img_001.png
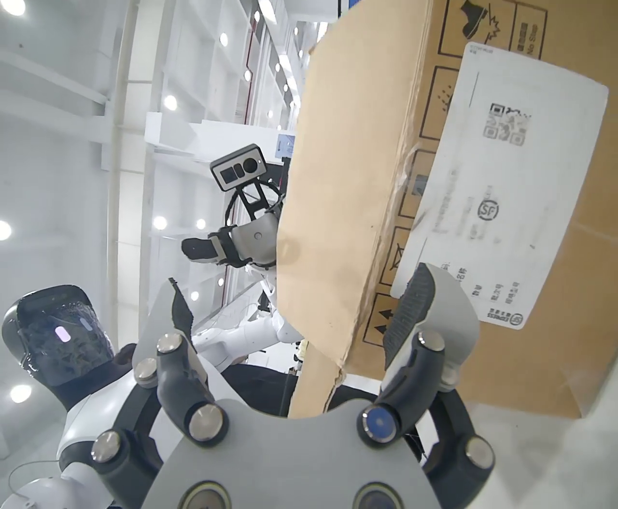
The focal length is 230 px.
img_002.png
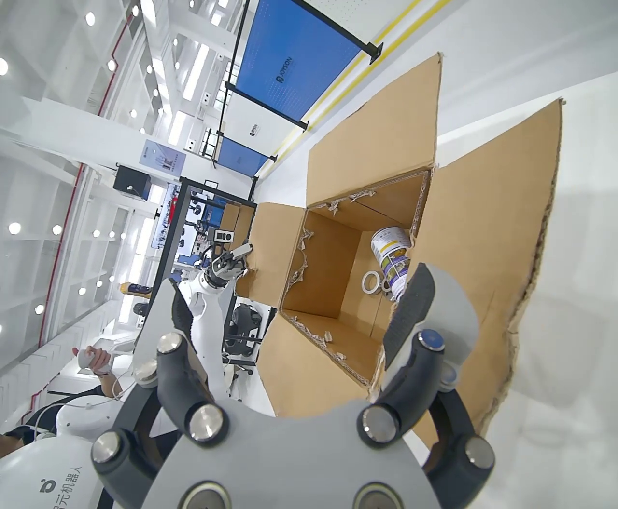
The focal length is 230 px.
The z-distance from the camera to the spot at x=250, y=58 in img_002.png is 230.7 centimeters.
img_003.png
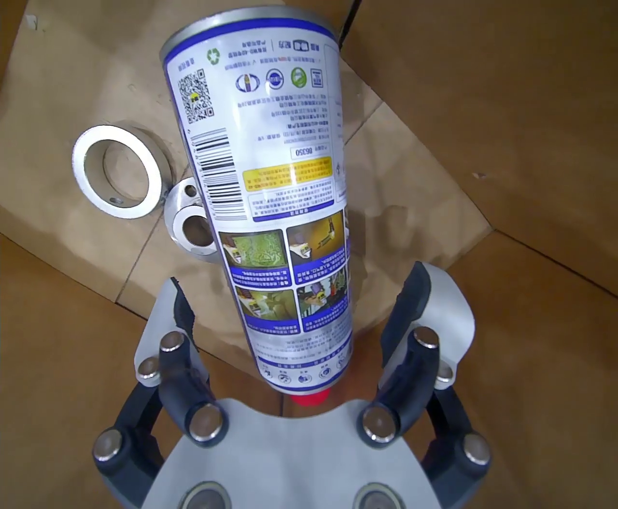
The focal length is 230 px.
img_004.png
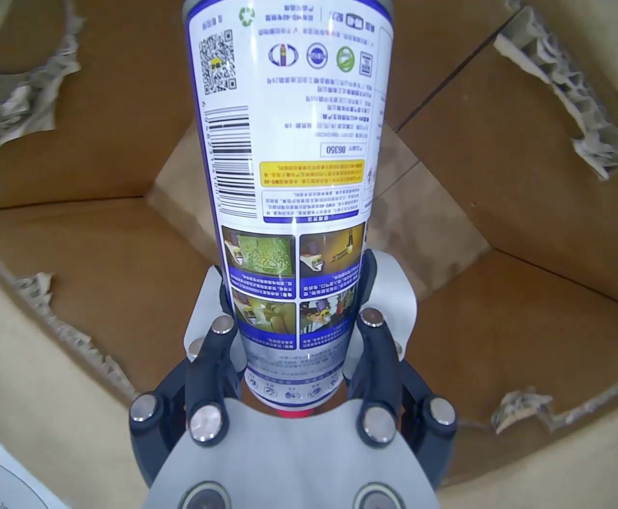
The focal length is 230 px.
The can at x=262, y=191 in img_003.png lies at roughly 8.0 centimeters from the camera.
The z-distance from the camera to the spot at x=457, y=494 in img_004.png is 11.0 centimeters.
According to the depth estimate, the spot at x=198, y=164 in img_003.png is 8.3 centimeters from the camera.
